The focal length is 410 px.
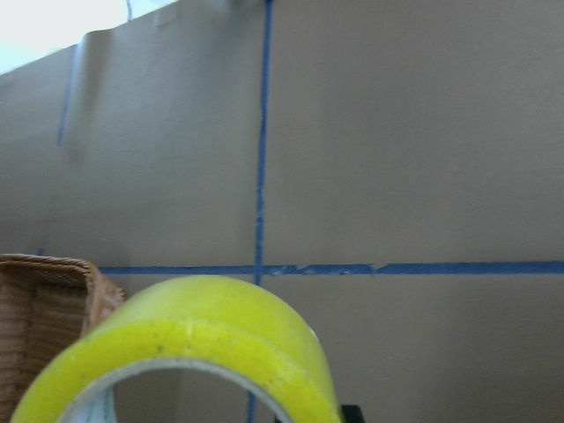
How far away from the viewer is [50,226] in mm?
640

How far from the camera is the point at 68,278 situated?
52.3cm

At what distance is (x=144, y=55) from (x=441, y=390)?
59.3cm

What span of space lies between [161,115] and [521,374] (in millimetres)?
513

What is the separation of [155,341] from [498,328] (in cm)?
30.8

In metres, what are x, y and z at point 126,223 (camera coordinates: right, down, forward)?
(-0.215, 0.018, 0.558)

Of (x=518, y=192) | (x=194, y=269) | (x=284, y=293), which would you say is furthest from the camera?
(x=194, y=269)

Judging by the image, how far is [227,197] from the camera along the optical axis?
486mm

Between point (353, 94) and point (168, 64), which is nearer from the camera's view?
point (353, 94)

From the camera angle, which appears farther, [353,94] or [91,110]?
[91,110]

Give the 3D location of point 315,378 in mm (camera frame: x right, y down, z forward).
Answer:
(9, 45, 109)

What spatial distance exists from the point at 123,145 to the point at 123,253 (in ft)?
0.535

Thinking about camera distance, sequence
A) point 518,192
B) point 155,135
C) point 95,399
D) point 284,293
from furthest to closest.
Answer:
point 155,135, point 284,293, point 518,192, point 95,399

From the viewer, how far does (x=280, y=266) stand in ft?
1.415

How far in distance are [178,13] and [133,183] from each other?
26.7cm

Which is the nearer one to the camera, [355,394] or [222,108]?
[355,394]

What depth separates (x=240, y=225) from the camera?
0.468m

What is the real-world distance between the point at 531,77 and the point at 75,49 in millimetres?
715

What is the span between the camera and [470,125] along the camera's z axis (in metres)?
0.372

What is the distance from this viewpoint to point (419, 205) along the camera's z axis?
1.236ft

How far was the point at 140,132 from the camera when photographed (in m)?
0.589

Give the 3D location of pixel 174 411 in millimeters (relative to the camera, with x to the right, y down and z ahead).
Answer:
(-121, 223, 451)

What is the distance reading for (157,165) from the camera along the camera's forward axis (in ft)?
1.826
